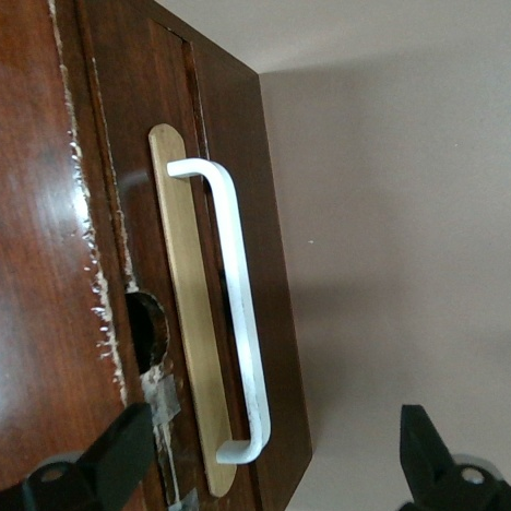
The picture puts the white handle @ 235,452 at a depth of 23.4 cm.
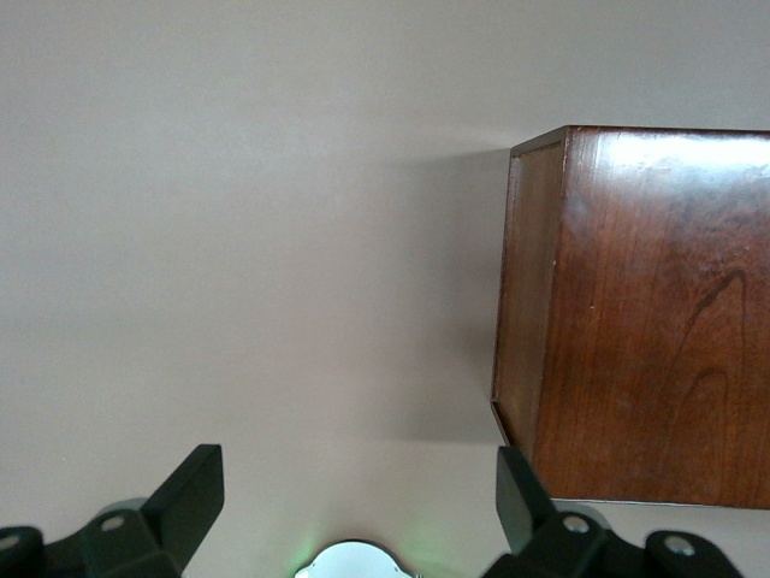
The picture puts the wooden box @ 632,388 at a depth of 42.1 cm.
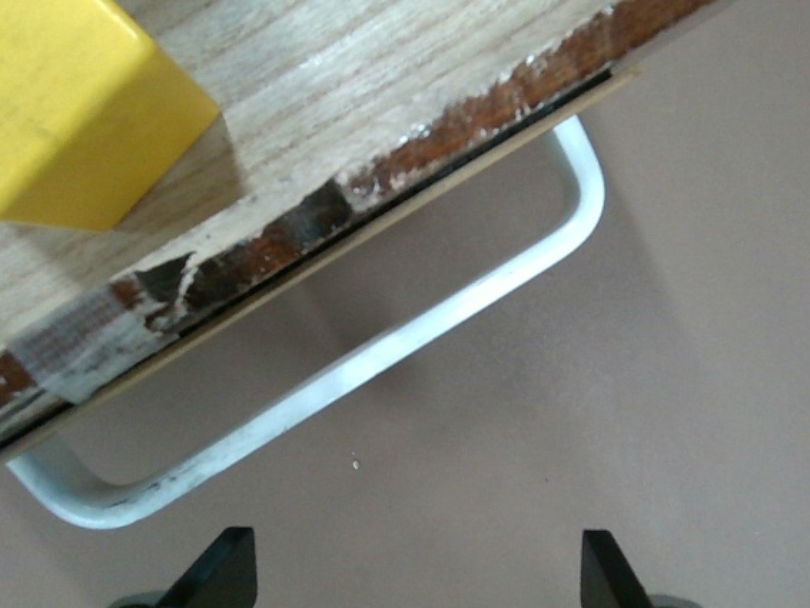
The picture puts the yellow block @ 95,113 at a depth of 10.8 cm.
